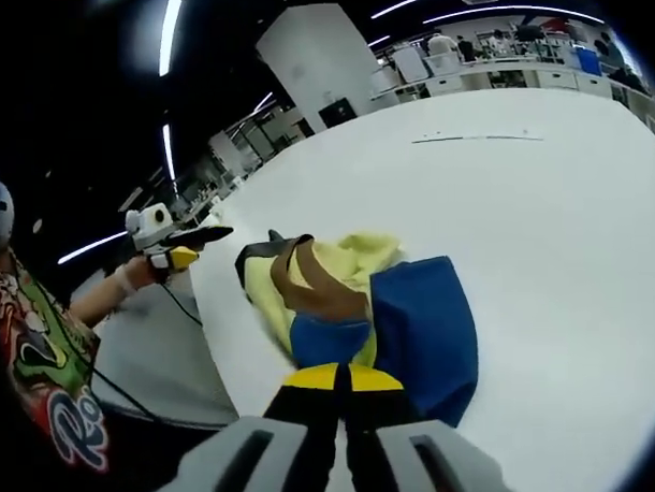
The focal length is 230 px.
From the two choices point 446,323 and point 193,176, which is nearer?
point 446,323

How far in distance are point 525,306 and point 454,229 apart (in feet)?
0.370

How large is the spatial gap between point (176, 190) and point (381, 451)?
6430 millimetres

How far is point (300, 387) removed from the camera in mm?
81

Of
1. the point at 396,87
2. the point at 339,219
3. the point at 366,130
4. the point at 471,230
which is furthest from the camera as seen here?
the point at 396,87

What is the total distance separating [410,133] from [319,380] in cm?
58.2

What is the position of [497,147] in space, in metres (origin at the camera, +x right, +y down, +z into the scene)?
(0.273, -0.167, 0.267)

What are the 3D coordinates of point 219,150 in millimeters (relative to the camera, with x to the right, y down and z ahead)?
(-2748, -2436, 4926)

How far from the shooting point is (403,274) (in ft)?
0.529

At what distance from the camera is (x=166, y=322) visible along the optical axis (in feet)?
1.077

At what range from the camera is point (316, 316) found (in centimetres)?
13.9

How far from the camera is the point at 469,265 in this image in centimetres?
16.7

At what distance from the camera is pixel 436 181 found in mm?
287

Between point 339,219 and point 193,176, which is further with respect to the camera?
point 193,176

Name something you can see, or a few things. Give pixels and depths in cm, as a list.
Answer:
- garment [412, 317]: 13.0 cm

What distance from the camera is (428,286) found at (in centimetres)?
14.9

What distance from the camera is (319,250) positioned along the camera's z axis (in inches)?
7.45

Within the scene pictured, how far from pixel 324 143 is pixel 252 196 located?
0.410m
